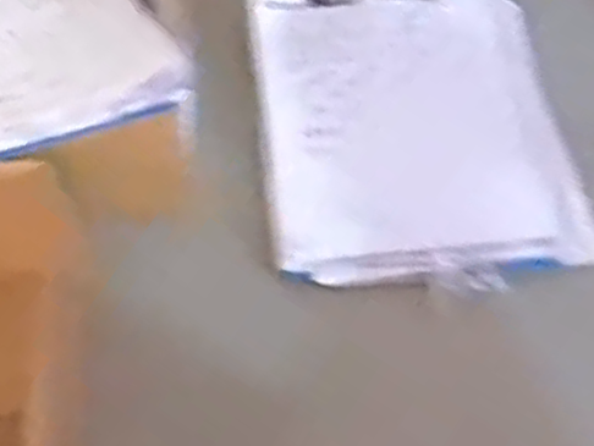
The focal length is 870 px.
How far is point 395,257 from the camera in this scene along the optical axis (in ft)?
2.19

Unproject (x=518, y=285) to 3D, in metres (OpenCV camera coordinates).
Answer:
(0.165, 0.047, 0.674)

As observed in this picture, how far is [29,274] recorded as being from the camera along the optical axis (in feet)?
2.06

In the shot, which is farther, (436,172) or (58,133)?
(436,172)

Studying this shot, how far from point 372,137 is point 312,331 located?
0.17 metres

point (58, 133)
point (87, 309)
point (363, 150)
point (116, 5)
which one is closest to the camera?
point (58, 133)

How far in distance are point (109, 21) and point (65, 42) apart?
0.03 meters

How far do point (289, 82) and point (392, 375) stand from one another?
0.26 meters

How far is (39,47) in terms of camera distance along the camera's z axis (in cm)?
54.1

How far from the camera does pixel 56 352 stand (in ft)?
2.10

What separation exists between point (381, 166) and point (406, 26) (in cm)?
14.7

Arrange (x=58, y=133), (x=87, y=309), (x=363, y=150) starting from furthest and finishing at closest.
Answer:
(x=363, y=150) → (x=87, y=309) → (x=58, y=133)

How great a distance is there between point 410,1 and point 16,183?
1.318ft

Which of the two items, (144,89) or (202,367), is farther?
(202,367)

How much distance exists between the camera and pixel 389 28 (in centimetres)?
77.5

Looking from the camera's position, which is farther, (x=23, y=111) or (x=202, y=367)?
(x=202, y=367)

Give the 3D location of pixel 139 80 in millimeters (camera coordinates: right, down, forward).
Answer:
(-90, -82, 496)

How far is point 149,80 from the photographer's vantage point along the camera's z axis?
49.6 centimetres

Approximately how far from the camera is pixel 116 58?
0.51 metres

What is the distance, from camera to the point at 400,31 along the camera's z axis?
30.54 inches

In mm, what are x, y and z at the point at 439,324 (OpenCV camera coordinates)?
(105, 75, 661)

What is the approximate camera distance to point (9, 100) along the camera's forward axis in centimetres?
50.6

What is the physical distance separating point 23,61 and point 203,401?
0.927 ft
